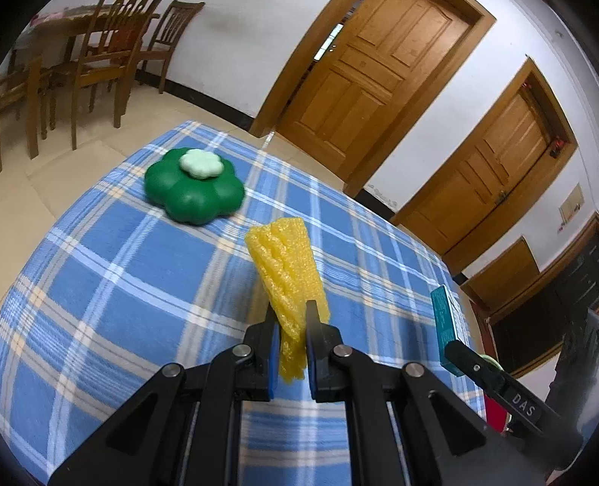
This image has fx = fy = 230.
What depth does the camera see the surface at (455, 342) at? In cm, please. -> I'd say 15.3 cm.
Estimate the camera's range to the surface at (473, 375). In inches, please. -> The depth is 4.8 in.
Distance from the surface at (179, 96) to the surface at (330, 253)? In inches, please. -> Best guess: 84.9 in.
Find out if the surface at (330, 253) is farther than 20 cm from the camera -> yes
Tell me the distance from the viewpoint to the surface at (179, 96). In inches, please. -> 61.3 in or so.
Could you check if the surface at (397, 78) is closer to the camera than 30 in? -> no
